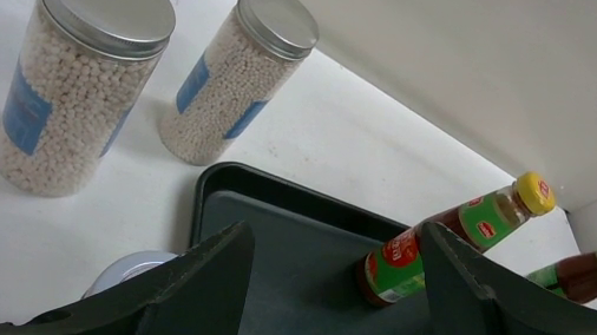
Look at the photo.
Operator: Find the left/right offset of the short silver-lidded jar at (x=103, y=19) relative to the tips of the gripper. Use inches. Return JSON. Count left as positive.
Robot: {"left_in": 4}
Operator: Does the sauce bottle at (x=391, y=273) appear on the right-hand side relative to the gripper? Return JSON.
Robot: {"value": true}
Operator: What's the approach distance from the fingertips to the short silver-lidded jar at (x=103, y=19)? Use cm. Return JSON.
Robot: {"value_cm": 11}
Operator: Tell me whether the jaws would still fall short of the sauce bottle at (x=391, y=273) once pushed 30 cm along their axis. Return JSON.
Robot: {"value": false}
